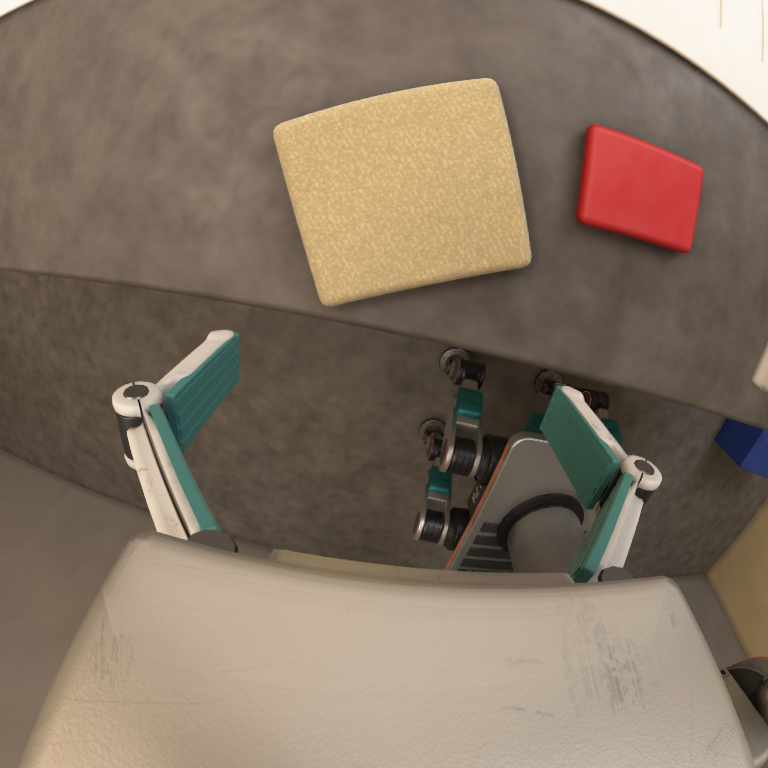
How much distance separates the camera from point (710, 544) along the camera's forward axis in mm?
1670

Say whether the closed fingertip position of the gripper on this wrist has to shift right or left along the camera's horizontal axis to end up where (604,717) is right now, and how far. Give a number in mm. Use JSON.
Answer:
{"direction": "right", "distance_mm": 21}

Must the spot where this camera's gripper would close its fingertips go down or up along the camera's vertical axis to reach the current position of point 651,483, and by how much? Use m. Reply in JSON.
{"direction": "down", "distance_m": 0.035}

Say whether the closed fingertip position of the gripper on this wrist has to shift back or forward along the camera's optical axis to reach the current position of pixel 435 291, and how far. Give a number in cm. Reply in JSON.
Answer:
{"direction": "forward", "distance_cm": 15.2}

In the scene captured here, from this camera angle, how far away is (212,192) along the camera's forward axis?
0.942 ft

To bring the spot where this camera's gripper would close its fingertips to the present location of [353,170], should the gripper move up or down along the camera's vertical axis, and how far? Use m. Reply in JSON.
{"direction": "up", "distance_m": 0.158}

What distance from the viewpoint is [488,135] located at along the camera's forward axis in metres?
0.245

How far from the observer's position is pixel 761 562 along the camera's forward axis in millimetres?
1399

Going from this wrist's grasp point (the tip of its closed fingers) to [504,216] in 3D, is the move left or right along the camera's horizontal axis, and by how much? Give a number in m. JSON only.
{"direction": "right", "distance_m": 0.086}

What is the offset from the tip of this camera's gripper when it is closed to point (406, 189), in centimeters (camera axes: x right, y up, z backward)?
(1.0, 14.4, -9.6)

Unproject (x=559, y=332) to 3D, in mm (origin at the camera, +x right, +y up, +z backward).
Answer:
(162, 48, -335)

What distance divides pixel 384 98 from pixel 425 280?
0.485ft

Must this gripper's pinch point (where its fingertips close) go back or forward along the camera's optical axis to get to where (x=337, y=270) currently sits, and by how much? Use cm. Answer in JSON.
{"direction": "forward", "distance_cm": 12.7}

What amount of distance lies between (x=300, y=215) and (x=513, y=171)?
0.168 m

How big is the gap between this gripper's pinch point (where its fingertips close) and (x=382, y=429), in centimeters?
115.9

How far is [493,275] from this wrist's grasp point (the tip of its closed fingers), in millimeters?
190

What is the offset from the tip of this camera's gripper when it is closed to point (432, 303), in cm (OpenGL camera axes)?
(3.5, 6.8, -15.7)

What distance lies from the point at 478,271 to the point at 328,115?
0.169m

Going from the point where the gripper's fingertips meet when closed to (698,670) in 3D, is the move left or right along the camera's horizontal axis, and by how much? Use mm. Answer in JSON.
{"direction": "right", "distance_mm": 42}

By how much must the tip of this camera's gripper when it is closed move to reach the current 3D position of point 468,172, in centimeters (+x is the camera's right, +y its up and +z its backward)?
(5.7, 15.7, -8.7)
